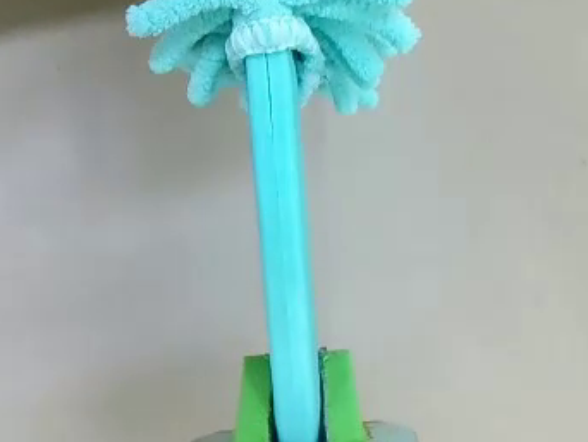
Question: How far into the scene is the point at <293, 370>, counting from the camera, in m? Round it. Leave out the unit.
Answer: 0.12

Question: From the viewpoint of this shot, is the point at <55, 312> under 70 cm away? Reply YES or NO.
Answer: YES.

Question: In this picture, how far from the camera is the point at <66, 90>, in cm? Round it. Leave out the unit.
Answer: 34

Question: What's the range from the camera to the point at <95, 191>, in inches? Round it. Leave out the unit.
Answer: 13

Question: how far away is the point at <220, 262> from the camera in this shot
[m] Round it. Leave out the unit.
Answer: 0.35

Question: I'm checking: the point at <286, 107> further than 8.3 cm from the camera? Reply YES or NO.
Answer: YES.

